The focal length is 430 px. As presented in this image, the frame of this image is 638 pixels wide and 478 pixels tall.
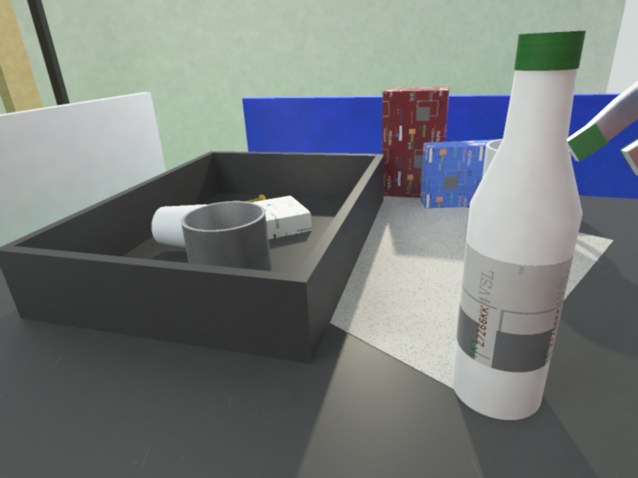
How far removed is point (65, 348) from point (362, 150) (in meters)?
0.820

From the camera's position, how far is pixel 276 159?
27.53 inches

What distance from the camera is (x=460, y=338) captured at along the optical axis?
28.7cm

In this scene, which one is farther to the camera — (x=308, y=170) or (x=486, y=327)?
(x=308, y=170)

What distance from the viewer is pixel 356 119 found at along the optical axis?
1030 mm

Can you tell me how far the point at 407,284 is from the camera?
0.446 m

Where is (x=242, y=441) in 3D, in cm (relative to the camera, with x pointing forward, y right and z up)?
(27.6, -4.9, -13.1)

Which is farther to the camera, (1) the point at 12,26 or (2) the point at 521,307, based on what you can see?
(1) the point at 12,26

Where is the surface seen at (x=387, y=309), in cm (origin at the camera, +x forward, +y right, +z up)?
(40.5, 6.5, -6.7)

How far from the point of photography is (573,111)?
0.869 meters

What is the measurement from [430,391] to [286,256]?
0.253 m

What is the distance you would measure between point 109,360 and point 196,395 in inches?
3.75

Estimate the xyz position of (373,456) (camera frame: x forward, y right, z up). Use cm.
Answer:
(26.1, 3.3, -13.4)

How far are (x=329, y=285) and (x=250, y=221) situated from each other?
12.0 centimetres

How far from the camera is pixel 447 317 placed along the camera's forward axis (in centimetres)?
38.8

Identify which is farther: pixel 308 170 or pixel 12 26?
pixel 12 26

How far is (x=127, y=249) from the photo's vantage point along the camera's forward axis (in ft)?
1.778

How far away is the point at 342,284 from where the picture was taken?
43.0 cm

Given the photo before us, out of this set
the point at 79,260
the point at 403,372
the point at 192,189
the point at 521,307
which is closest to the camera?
the point at 521,307

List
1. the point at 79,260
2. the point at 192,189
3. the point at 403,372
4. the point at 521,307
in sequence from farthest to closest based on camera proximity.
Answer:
the point at 192,189 → the point at 79,260 → the point at 403,372 → the point at 521,307

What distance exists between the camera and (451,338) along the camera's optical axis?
361 mm

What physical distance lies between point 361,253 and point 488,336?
0.262 m

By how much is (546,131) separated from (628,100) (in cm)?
24.8
